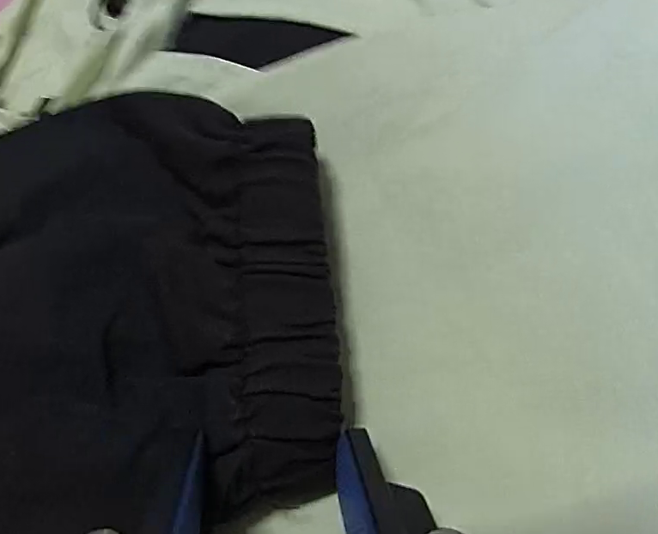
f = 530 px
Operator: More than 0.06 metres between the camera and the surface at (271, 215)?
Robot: Yes.
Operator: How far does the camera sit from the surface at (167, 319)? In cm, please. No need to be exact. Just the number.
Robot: 13
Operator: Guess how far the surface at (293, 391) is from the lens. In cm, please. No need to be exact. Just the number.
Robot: 11
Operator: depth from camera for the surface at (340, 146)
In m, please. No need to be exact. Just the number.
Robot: 0.15
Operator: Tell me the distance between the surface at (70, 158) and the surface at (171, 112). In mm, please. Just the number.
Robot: 38
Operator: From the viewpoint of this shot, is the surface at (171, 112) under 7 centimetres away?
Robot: No.
